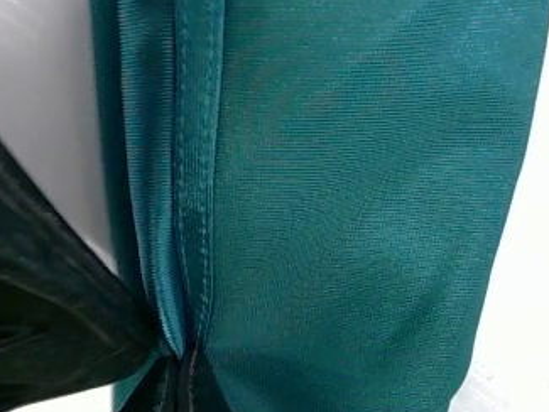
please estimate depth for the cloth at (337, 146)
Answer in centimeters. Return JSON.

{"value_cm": 14.4}

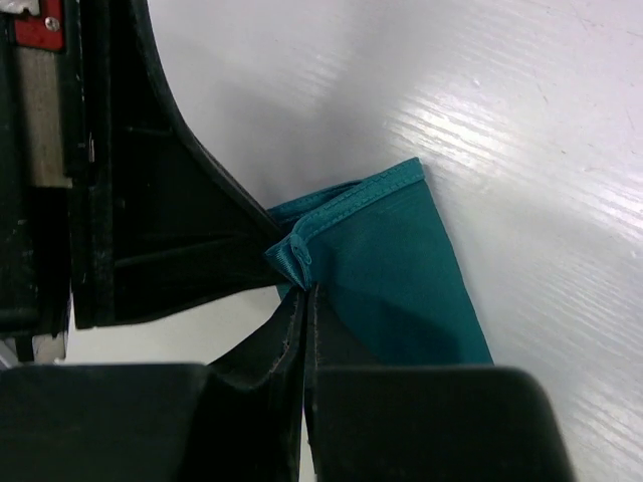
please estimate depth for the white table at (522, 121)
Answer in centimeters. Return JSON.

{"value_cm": 14.6}

